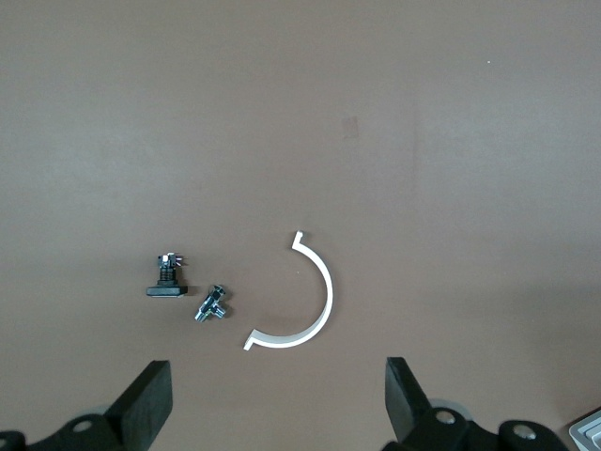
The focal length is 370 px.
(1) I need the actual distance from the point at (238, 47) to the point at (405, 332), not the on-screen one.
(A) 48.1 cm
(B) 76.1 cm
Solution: (A) 48.1 cm
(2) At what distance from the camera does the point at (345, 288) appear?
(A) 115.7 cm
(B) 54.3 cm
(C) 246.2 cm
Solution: (B) 54.3 cm
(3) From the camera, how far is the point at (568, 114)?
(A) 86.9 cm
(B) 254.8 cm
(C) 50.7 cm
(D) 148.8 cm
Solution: (C) 50.7 cm
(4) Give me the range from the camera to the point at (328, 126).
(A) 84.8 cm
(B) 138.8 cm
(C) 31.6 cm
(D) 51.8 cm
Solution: (D) 51.8 cm
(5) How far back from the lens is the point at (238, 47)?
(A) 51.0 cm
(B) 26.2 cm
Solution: (A) 51.0 cm
